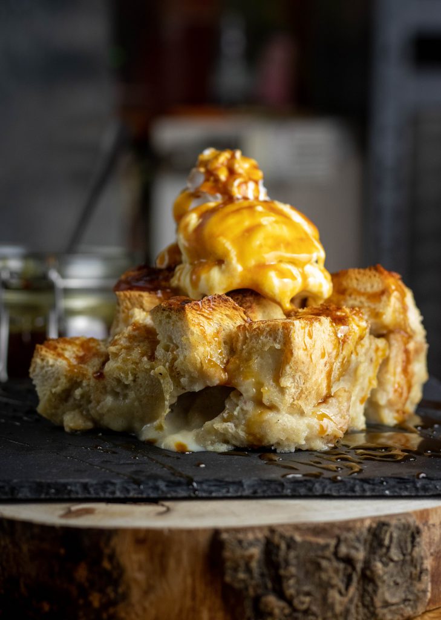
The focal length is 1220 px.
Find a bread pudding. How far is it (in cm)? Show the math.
Location: (241, 335)
Opposite edges: (33, 359), (417, 313)
Apparent span = sqrt((417 - 33)**2 + (359 - 313)**2) = 387 px
True span ~ 13.3 cm
Depth = focal length * true span / apparent span = 1220 * 13.3 / 387 = 41.9 cm
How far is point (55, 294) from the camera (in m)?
0.541
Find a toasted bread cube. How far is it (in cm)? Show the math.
Location: (397, 333)
Opposite edges: (369, 267), (408, 415)
Apparent span = sqrt((408 - 369)**2 + (415 - 267)**2) = 153 px
True span ~ 5.6 cm
Depth = focal length * true span / apparent span = 1220 * 5.6 / 153 = 44.7 cm
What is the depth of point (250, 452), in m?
0.393
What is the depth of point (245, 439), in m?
0.396
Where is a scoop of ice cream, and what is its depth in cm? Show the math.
Location: (242, 237)
Opposite edges: (183, 191), (323, 299)
Apparent span = sqrt((323 - 183)**2 + (299 - 191)**2) = 177 px
True span ~ 6.2 cm
Depth = focal length * true span / apparent span = 1220 * 6.2 / 177 = 42.7 cm
